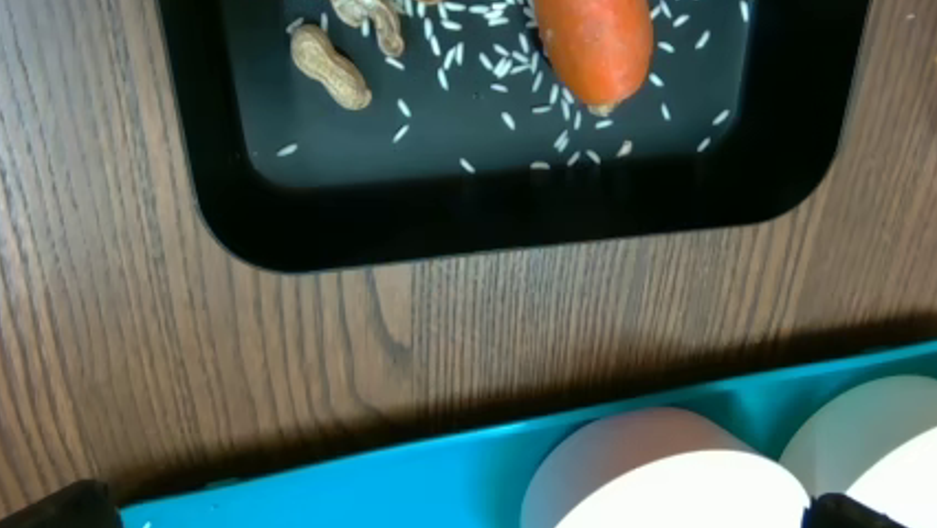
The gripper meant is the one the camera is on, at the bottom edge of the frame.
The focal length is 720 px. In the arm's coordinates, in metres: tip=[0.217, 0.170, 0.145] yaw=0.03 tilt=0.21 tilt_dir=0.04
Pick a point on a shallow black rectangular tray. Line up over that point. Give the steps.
Shallow black rectangular tray: pixel (368, 201)
Where the gripper would land: (360, 170)
Error right in the picture: about 0.002 m
Error up in the picture: about -0.009 m
Picture right, in the arm's axes = (cos(yaw), sin(yaw)) = (cos(0.03), sin(0.03)) = (1.000, 0.030)
Picture up, in the arm's axes = (-sin(yaw), cos(yaw)) = (-0.030, 1.000)
Move = error right * picture right + error up * picture up = 0.002 * (1.000, 0.030) + (-0.009) * (-0.030, 1.000) = (0.002, -0.009) m
Goal = tip + move = (0.217, 0.170) + (0.002, -0.009) = (0.219, 0.161) m
Distance to move = sqrt(0.002^2 + (-0.009)^2) = 0.009 m
Already lined up (within 0.02 m)? 0.009 < 0.02, so yes
